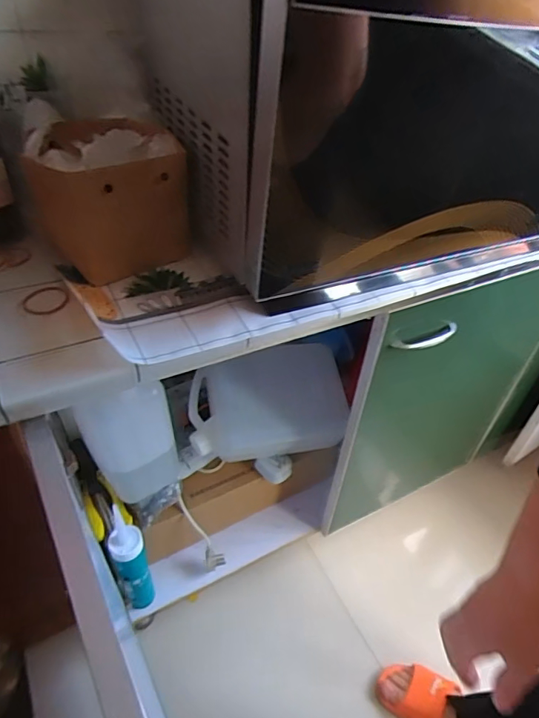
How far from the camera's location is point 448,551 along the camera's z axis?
3.449 ft

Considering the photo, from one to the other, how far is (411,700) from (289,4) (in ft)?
3.336

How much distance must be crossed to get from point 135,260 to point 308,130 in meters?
0.271

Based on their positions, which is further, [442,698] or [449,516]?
[449,516]

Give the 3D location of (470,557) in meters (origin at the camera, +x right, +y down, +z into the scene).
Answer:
(0.450, 0.445, 1.041)

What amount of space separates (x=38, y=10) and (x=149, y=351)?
39.3cm

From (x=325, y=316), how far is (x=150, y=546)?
24.49 inches

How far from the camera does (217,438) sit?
82.6cm

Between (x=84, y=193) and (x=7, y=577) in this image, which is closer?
(x=84, y=193)

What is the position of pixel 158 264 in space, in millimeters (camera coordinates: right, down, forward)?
(-123, -105, 536)

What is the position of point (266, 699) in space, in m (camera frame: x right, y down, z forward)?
(-0.005, 0.627, 0.874)

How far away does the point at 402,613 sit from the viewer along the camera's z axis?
3.224 feet

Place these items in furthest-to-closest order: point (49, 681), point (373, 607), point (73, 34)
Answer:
point (373, 607), point (49, 681), point (73, 34)

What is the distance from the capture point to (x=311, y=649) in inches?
37.03

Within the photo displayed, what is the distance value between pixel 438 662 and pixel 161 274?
895 millimetres

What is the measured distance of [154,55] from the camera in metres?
0.585

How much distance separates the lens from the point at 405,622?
0.971 metres

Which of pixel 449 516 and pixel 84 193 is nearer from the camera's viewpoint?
pixel 84 193

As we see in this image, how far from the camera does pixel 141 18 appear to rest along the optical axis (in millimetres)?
536

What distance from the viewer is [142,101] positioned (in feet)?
1.841

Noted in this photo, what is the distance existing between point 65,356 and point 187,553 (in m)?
0.624

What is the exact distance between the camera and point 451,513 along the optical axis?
3.556ft

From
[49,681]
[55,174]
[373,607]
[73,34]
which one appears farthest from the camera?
[373,607]
